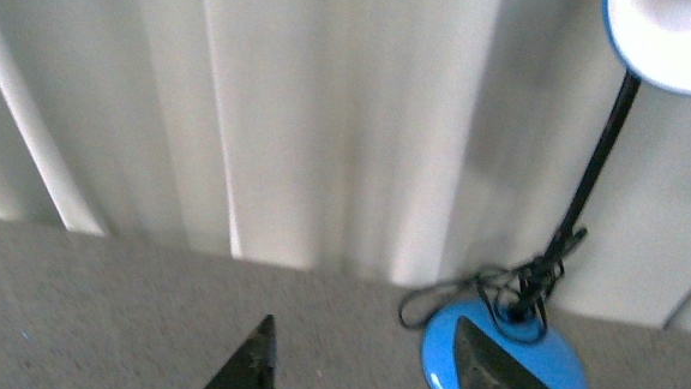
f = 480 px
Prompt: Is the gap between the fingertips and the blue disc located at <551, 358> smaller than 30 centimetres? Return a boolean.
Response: False

